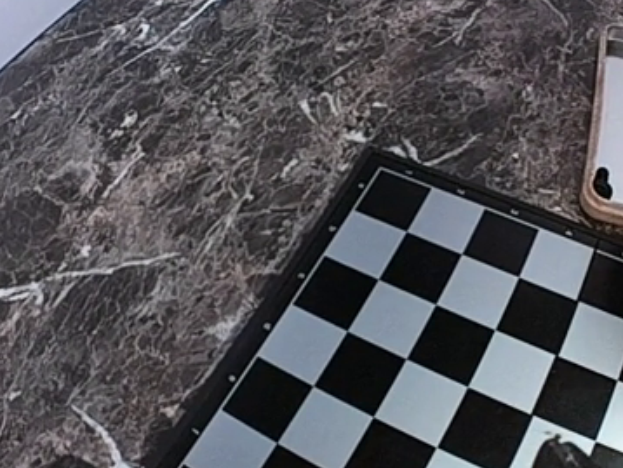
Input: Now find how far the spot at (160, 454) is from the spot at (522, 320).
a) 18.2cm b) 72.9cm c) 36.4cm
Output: a
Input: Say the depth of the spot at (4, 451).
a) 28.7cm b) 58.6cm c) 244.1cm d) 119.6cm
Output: a
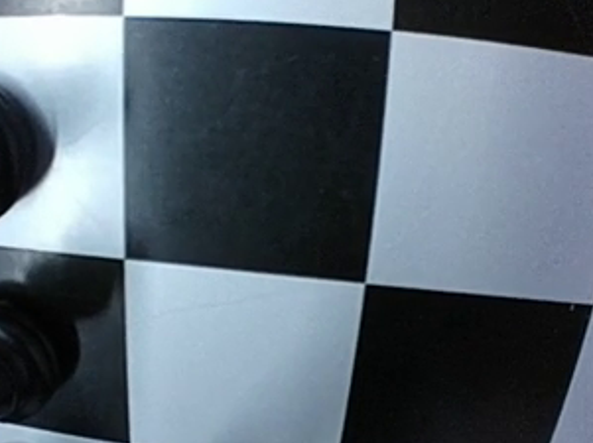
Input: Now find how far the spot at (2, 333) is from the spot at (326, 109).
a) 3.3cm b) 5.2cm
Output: b
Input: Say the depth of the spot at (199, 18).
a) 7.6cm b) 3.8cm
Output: a
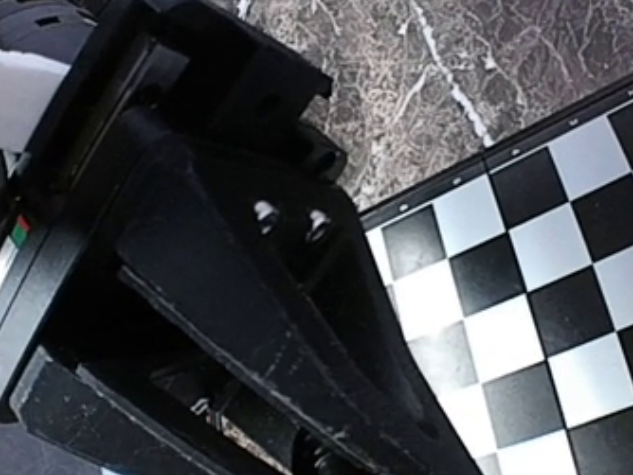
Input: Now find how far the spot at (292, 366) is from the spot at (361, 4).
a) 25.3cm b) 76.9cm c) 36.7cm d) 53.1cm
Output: c
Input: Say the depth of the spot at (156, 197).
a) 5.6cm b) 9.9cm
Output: b
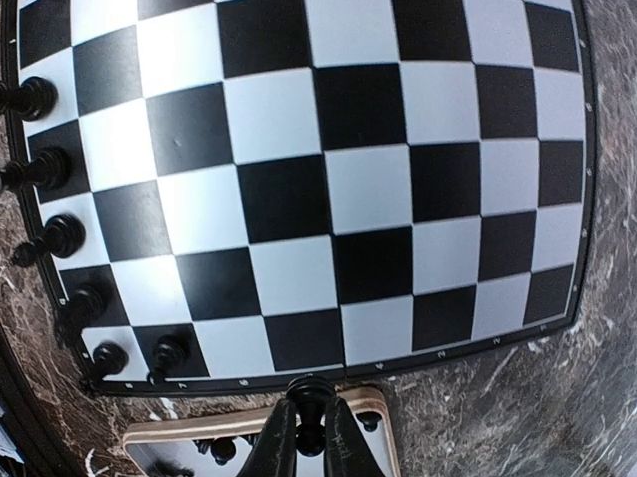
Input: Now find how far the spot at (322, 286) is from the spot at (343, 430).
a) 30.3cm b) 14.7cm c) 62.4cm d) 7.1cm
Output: d
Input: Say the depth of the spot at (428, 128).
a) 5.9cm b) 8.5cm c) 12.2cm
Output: c
